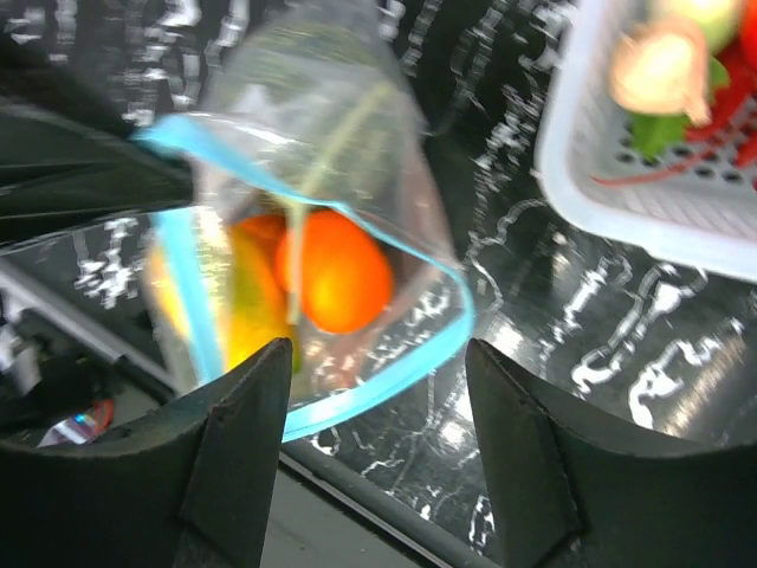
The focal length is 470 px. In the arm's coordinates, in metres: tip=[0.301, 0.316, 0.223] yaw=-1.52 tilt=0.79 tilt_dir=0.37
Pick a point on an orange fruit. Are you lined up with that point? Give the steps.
Orange fruit: at (348, 281)
Where the gripper would land if it went straight down: (468, 280)
Error right in the picture ~ -0.052 m
Error up in the picture ~ 0.010 m
Picture right, in the arm's axes = (cos(yaw), sin(yaw)) = (cos(-1.52), sin(-1.52)) = (0.051, -0.999)
Picture up, in the arm's axes = (-sin(yaw), cos(yaw)) = (0.999, 0.051)
Move = error right * picture right + error up * picture up = -0.052 * (0.051, -0.999) + 0.010 * (0.999, 0.051) = (0.007, 0.052) m
Goal = tip + move = (0.301, 0.316) + (0.007, 0.052) = (0.308, 0.368) m
Distance to move = sqrt(0.007**2 + 0.052**2) = 0.052 m
Lined up (within 0.02 m)? 0.052 >= 0.02, so no
